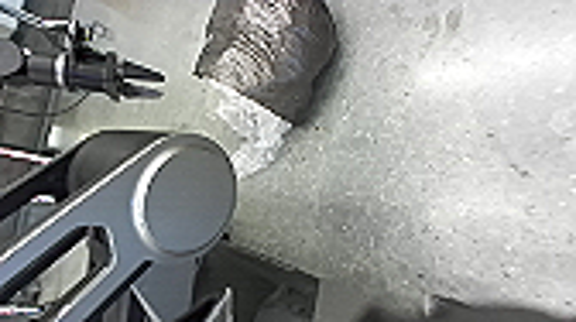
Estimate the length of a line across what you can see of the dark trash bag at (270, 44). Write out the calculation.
True span ≈ 25.9 cm
Opposite edges: (213, 18), (322, 69)
Span in the image = √((322 - 213)² + (69 - 18)²) = 120 px
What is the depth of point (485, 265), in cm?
45.9
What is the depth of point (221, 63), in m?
0.62
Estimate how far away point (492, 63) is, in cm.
50.7
